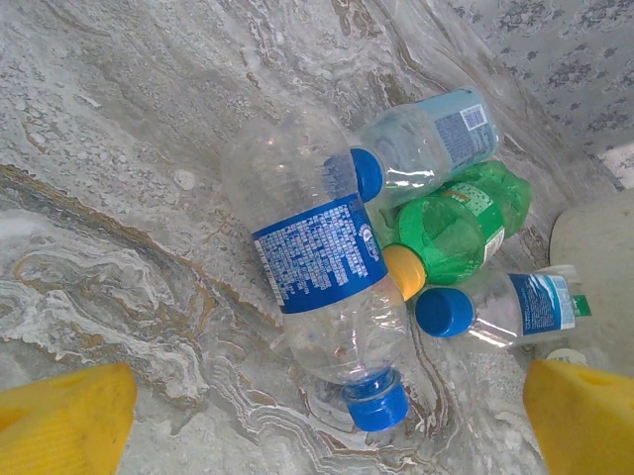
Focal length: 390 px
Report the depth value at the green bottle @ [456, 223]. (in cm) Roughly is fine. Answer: 23 centimeters
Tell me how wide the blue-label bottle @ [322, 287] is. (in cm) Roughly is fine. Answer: 5 centimeters
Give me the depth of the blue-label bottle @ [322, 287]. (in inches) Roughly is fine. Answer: 7 inches
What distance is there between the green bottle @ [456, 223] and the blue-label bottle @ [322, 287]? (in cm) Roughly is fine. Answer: 11 centimeters
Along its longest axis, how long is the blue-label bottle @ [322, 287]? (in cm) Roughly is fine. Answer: 15 centimeters
